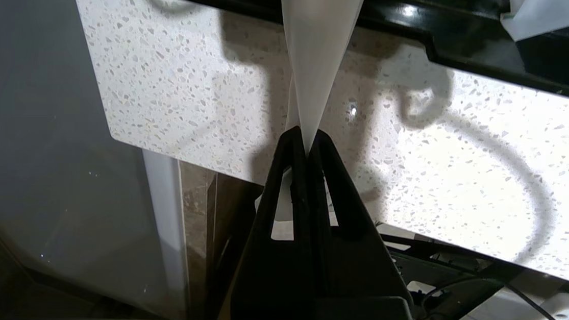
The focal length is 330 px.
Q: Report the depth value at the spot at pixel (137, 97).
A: 23.5 centimetres
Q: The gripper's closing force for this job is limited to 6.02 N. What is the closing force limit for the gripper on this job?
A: The gripper's closing force is limited to 6.02 N.
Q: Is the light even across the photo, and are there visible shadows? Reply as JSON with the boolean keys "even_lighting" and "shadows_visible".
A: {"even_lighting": false, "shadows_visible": true}
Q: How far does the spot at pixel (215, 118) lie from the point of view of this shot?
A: 23.1 centimetres
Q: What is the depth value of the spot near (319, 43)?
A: 10.8 centimetres
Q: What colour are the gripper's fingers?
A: The gripper's fingers are black.
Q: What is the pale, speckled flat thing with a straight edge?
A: It is a countertop with a speckled, stone-like surface.
